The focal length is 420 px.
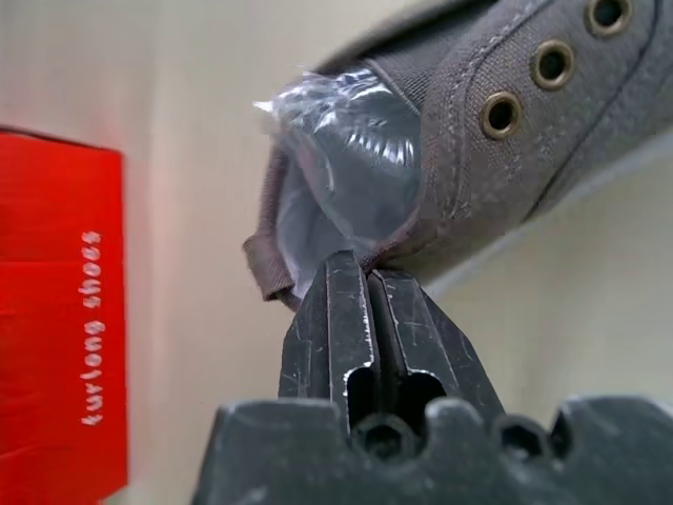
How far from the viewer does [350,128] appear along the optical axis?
0.103m

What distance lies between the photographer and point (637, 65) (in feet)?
0.257

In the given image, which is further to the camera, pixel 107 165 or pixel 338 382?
pixel 107 165

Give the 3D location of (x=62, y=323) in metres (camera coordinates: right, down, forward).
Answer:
(-0.133, 0.035, 0.203)

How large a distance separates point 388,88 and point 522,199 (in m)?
0.042

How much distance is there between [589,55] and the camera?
0.077 m

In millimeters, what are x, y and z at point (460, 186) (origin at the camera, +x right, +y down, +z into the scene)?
(25, -13, 81)

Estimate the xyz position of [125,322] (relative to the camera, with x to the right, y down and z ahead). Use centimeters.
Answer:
(-11.5, 3.9, 23.0)

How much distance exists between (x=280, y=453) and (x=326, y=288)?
3.6 cm

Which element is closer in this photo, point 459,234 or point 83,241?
point 459,234

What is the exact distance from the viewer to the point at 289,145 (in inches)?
4.45

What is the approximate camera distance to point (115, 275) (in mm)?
222

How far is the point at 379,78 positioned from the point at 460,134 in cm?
3.6

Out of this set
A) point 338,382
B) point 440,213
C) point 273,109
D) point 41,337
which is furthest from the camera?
point 41,337

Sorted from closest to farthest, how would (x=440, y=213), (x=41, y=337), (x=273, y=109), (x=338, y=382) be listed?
(x=338, y=382), (x=440, y=213), (x=273, y=109), (x=41, y=337)

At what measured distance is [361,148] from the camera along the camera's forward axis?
100 mm

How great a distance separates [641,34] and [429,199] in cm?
5.0

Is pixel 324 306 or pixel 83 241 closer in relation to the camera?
pixel 324 306

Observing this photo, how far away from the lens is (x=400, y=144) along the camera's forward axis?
9.7 centimetres

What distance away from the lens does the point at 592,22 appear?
76 mm

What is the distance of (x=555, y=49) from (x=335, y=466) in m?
0.081

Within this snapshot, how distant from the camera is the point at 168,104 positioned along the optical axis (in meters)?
0.200

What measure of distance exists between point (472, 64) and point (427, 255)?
3.8 cm
